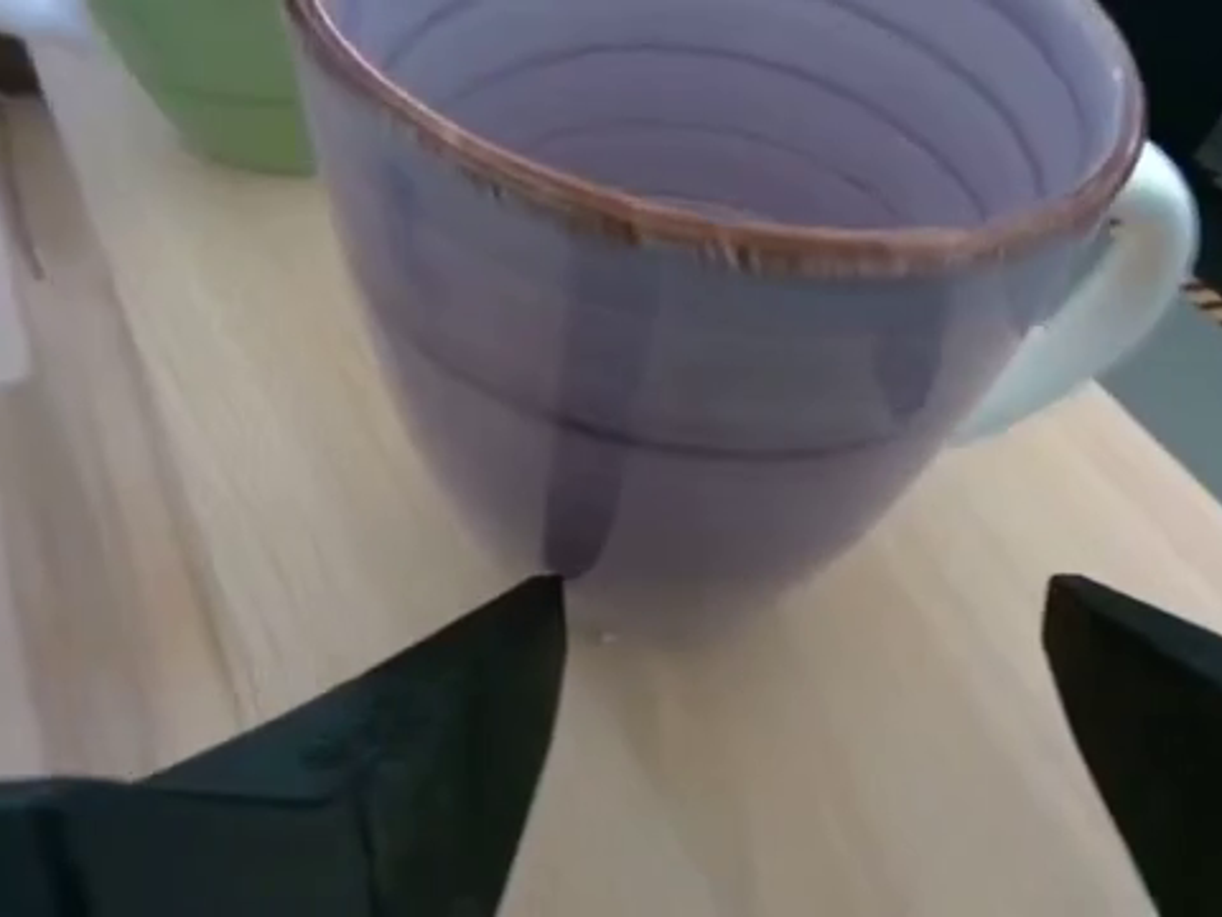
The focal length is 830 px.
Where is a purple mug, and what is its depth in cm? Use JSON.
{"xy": [747, 317], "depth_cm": 6.7}
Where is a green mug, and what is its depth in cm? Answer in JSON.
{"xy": [202, 49], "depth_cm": 17.5}
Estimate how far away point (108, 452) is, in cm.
31.1
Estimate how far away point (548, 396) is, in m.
0.081
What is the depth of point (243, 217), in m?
0.196
